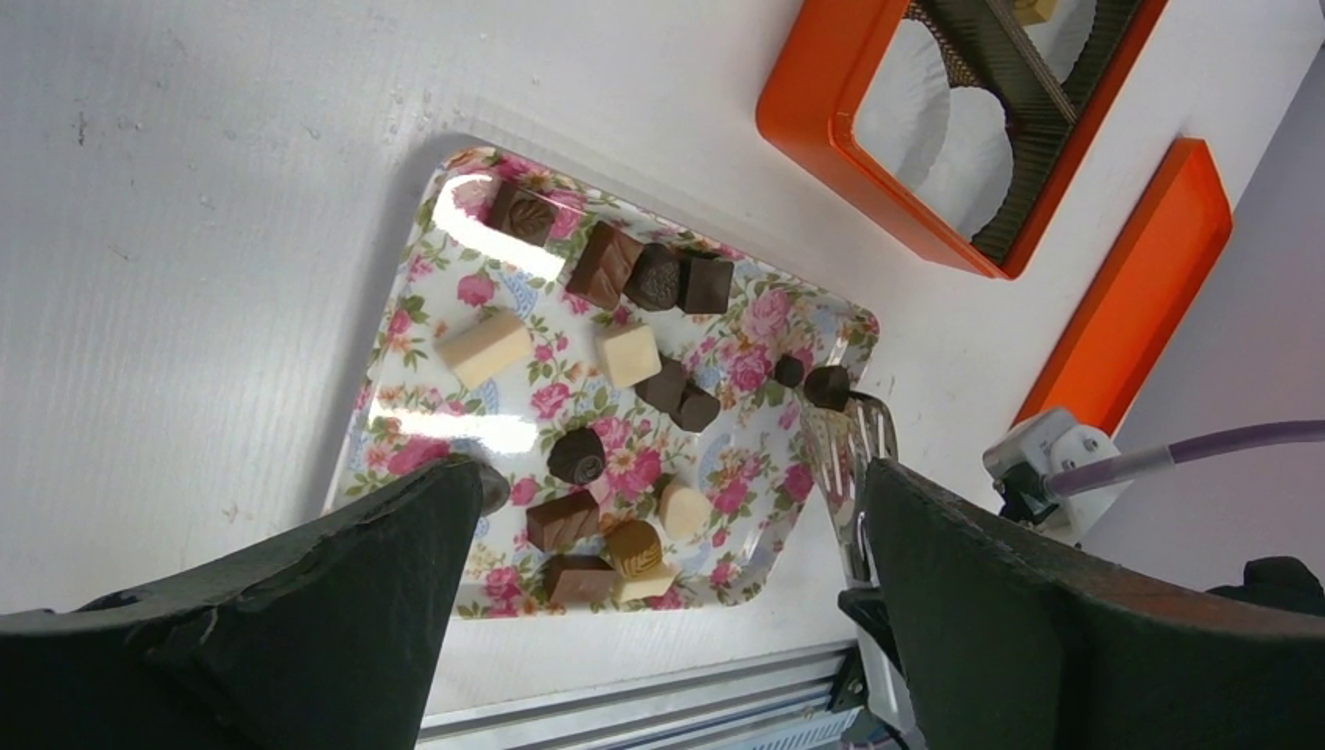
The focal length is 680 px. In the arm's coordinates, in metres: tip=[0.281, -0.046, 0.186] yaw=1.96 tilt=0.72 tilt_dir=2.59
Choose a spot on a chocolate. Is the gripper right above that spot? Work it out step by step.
Chocolate: pixel (605, 266)
Going straight down, the gripper lands at: (428, 269)
Error right in the picture ≈ 0.074 m
Error up in the picture ≈ -0.009 m
Picture right, in the arm's axes = (cos(yaw), sin(yaw)) = (cos(1.96), sin(1.96)) = (-0.379, 0.925)
Picture up, in the arm's axes = (-sin(yaw), cos(yaw)) = (-0.925, -0.379)
Move = error right × picture right + error up × picture up = 0.074 × (-0.379, 0.925) + (-0.009) × (-0.925, -0.379) = (-0.020, 0.072) m
Goal = tip + move = (0.281, -0.046) + (-0.020, 0.072) = (0.261, 0.026) m
Distance to move = √((-0.020)² + 0.072²) = 0.075 m
Lined up (within 0.02 m)? 0.075 ≥ 0.02, so no
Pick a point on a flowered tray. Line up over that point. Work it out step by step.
Flowered tray: pixel (471, 274)
Going straight down, the gripper lands at: (428, 269)
Error right in the picture ≈ 0.017 m
Error up in the picture ≈ -0.005 m
Picture right, in the arm's axes = (cos(yaw), sin(yaw)) = (cos(1.96), sin(1.96)) = (-0.379, 0.925)
Picture up, in the arm's axes = (-sin(yaw), cos(yaw)) = (-0.925, -0.379)
Move = error right × picture right + error up × picture up = 0.017 × (-0.379, 0.925) + (-0.005) × (-0.925, -0.379) = (-0.002, 0.018) m
Goal = tip + move = (0.281, -0.046) + (-0.002, 0.018) = (0.279, -0.028) m
Distance to move = √((-0.002)² + 0.018²) = 0.018 m
Lined up already (within 0.02 m)? 0.018 < 0.02, so yes
